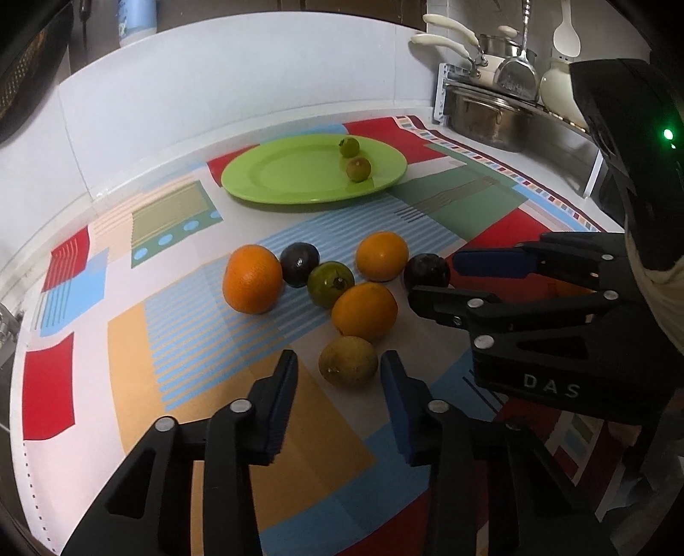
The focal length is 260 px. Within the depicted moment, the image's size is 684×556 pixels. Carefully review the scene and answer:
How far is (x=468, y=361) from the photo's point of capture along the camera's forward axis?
0.439ft

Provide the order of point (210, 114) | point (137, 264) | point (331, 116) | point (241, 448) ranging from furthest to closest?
point (331, 116) → point (210, 114) → point (137, 264) → point (241, 448)

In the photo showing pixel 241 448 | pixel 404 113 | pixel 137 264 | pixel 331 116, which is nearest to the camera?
pixel 241 448

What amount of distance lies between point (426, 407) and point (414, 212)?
0.199 metres

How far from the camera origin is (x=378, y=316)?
5.12 inches

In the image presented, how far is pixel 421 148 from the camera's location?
370 mm

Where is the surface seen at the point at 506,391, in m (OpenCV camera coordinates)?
(0.055, 0.033, 0.069)

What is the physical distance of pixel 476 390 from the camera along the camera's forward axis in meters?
0.122

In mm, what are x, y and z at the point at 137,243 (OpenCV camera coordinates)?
(-218, -51, 220)

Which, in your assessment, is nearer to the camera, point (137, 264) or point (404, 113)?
point (137, 264)

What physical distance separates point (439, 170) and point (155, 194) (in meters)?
0.388

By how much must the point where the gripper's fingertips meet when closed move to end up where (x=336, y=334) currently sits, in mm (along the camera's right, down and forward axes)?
(-1, -9, 19)

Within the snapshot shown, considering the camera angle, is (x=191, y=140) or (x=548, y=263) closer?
(x=548, y=263)

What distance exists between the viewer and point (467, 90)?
1.250 feet

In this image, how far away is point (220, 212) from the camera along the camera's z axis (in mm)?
244

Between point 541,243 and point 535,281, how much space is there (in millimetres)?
74

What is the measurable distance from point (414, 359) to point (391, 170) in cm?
21.5

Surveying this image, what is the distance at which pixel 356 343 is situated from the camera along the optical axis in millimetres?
120

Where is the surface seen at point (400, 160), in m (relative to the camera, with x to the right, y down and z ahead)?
(0.073, -0.154, 0.279)

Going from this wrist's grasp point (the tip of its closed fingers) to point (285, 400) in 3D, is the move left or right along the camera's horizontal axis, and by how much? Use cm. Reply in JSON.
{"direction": "left", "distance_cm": 2.0}

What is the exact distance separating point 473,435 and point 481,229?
20.9cm

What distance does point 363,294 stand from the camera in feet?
0.437

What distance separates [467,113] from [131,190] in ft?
2.080

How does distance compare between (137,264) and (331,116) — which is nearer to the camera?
(137,264)

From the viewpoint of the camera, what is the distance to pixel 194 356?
0.454 feet

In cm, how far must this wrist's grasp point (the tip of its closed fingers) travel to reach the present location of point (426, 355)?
4.9

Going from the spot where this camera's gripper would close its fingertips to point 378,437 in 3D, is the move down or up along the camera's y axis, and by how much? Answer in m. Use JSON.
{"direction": "down", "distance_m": 0.035}
